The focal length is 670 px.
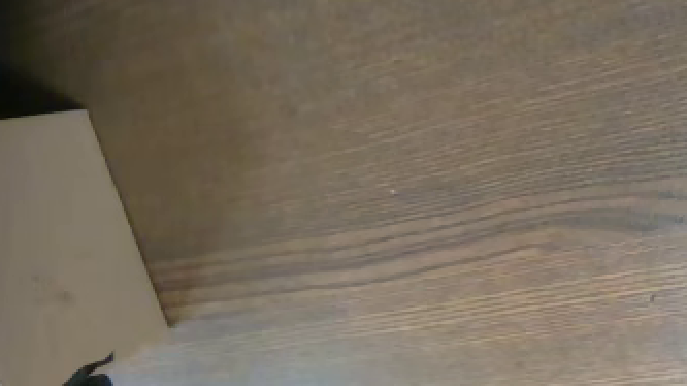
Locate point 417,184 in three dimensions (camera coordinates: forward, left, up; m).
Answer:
(0.324, -0.037, 0.004)

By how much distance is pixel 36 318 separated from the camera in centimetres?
33.7

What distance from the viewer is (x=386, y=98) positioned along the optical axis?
320 millimetres

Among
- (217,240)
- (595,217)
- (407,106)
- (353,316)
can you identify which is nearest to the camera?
(595,217)

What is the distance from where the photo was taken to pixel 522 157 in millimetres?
299

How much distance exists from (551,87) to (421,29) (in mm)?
66

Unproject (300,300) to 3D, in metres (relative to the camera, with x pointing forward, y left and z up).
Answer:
(0.368, 0.021, -0.057)

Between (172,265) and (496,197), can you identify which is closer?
(496,197)

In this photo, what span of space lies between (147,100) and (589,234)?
0.793 feet

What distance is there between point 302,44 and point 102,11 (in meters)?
0.120

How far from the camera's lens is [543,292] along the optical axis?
0.309 metres

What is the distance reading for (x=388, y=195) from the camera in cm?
33.2

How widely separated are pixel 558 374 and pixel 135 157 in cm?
25.4

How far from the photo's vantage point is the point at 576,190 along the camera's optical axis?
29.1 cm

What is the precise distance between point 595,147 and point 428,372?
0.144 metres

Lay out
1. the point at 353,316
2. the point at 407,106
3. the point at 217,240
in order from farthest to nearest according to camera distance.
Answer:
the point at 217,240 > the point at 353,316 > the point at 407,106

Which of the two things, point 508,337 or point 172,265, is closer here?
point 508,337

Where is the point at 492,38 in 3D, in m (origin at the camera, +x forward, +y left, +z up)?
(0.292, -0.067, 0.070)

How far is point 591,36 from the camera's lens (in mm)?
273

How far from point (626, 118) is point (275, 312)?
0.691 feet

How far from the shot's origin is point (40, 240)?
0.349 m

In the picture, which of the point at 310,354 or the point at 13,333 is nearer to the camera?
the point at 13,333

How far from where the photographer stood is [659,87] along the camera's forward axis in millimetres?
266
